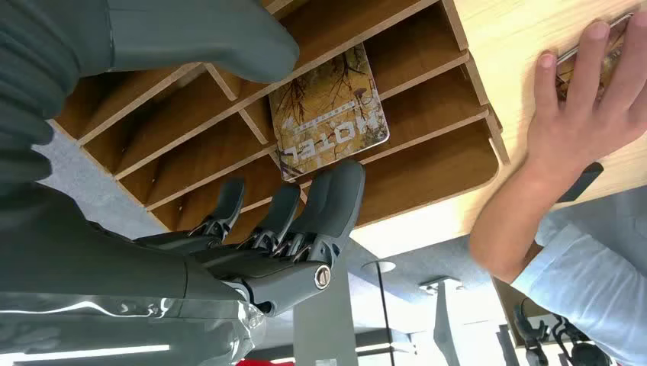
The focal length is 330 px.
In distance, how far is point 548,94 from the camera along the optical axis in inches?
11.11

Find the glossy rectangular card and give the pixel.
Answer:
(329,110)
